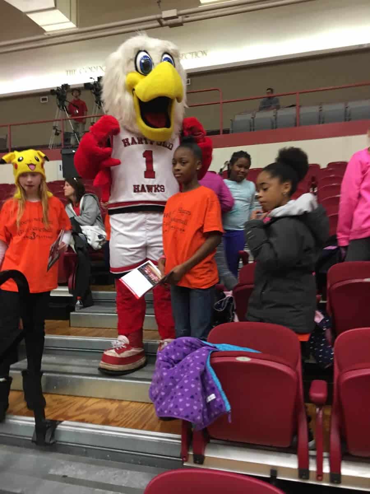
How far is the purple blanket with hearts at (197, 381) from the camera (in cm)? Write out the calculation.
Endpoints: (157, 415), (259, 352)
Physical span ≈ 38.3 cm
Span in pixels = √((259 − 157)² + (415 − 352)²) = 120 px
Focal length ≈ 410 px
Distance from the camera = focal length × physical span / span in pixels = 410 × 38.3 / 120 = 130.9 cm
